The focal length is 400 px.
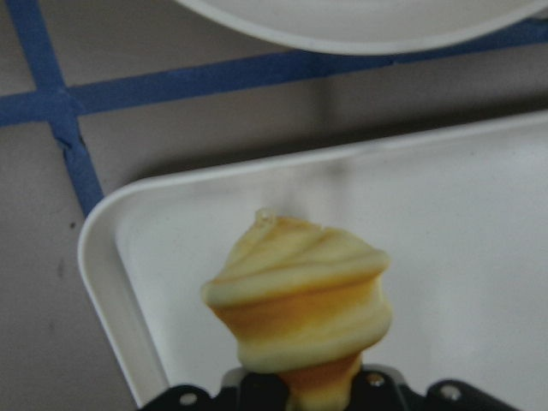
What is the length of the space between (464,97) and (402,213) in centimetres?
4.7

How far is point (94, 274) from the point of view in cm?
15.3

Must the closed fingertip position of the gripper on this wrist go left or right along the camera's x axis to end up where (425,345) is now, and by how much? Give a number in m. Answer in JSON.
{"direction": "right", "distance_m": 0.056}

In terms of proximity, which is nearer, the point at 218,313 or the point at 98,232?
the point at 218,313

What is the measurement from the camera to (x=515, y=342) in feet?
0.593

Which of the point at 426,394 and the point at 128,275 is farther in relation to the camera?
the point at 128,275

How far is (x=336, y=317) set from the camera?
0.118 meters

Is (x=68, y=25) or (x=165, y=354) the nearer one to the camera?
(x=68, y=25)

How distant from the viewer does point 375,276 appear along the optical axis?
126mm

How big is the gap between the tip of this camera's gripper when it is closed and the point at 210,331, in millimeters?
43

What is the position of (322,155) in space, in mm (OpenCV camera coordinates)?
(16, -17, 135)

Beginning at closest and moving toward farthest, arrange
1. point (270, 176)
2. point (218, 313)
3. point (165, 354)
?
point (218, 313), point (270, 176), point (165, 354)

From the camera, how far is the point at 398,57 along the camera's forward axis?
135 mm

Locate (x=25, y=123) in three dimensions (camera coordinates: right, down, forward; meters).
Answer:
(-0.088, -0.029, 0.140)

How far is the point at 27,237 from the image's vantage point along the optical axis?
0.516 feet

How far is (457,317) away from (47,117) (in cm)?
18.2

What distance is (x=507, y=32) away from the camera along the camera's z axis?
13.2cm

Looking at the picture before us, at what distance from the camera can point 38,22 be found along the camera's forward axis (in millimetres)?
128

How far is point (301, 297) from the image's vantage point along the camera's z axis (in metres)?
0.116

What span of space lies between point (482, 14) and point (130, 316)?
16.5cm

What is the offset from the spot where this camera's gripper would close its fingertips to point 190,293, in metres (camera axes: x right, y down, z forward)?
(-0.048, -0.021, 0.007)

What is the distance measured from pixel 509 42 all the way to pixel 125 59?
0.423ft

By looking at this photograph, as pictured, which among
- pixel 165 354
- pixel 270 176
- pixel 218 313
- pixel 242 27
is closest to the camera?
pixel 242 27

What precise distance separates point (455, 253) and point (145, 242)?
125 millimetres

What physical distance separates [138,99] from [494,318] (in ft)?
0.566

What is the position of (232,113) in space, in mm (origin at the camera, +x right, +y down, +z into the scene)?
(-15, -32, 140)

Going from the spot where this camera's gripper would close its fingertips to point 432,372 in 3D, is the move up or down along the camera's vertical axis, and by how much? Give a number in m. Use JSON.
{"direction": "down", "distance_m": 0.021}
